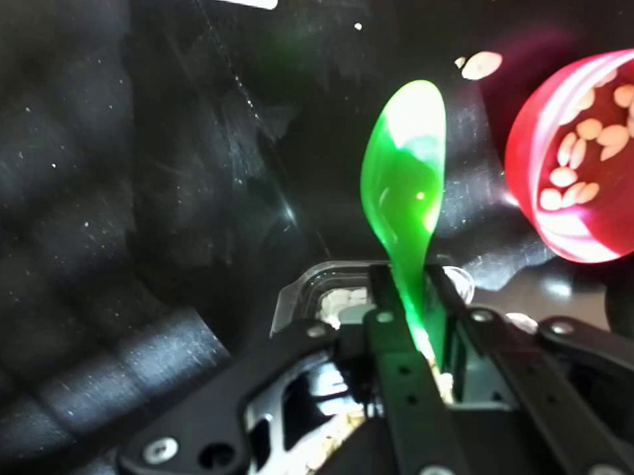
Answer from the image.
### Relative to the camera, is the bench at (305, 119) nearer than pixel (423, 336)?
no

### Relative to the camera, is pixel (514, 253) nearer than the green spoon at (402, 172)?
no

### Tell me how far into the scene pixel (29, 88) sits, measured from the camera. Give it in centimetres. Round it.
It's about 21 centimetres away.

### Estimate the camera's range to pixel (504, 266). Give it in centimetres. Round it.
Depth: 33 centimetres.

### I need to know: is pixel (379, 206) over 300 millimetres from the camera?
no

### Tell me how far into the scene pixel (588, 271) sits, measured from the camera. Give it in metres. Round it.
That's 0.35 metres.

